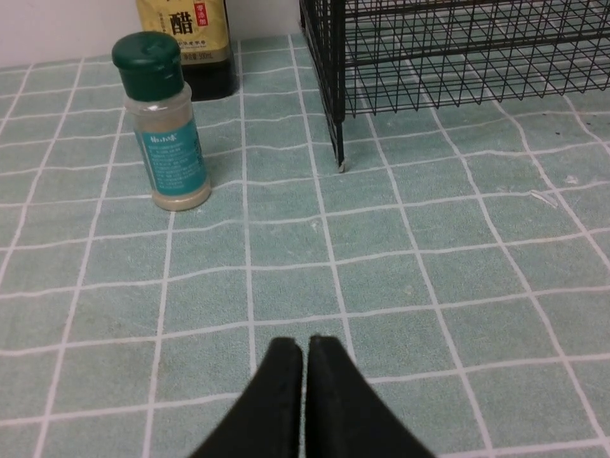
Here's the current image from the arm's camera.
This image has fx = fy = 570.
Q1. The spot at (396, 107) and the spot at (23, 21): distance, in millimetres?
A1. approx. 344mm

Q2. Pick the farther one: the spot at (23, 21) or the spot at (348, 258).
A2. the spot at (23, 21)

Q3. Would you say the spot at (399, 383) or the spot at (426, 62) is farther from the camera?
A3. the spot at (426, 62)

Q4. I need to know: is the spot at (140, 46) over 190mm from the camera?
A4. yes

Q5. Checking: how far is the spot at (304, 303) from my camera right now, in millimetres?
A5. approx. 304mm

